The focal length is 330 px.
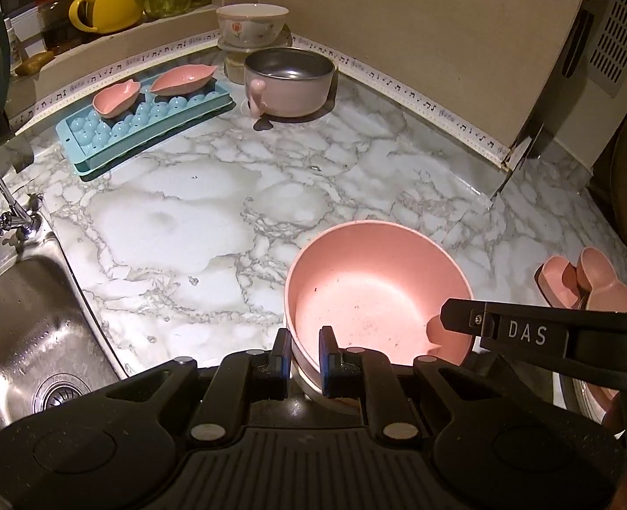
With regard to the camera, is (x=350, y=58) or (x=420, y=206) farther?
(x=350, y=58)

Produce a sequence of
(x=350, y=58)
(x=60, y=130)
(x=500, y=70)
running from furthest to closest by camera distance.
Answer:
(x=350, y=58), (x=60, y=130), (x=500, y=70)

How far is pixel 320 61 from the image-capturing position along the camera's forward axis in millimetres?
423

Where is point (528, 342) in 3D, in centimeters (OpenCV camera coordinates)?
(9.2, 3.7, 11.5)

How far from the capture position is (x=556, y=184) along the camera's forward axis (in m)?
0.463

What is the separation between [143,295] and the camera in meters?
0.261

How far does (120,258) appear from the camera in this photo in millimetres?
278

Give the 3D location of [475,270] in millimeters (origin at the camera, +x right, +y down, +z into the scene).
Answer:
(175, 16, 326)

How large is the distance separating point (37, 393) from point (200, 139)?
0.351m

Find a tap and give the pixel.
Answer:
[6, 214]

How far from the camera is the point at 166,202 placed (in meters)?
0.322

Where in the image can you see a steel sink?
(14,316)

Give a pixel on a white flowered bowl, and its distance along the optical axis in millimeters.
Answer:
(251,21), 375 millimeters

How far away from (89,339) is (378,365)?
0.271 metres

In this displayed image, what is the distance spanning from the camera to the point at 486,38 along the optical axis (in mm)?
278

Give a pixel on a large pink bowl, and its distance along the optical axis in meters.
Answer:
(374, 288), 0.225 meters

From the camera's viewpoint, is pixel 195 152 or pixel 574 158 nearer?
pixel 195 152

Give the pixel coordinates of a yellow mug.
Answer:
(101,4)

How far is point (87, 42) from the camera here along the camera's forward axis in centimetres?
31.8

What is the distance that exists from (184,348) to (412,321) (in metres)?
0.175

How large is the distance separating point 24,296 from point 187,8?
0.480 m

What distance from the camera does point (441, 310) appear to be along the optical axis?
19.0 cm

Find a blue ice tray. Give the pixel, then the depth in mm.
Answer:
[141,127], 347 mm
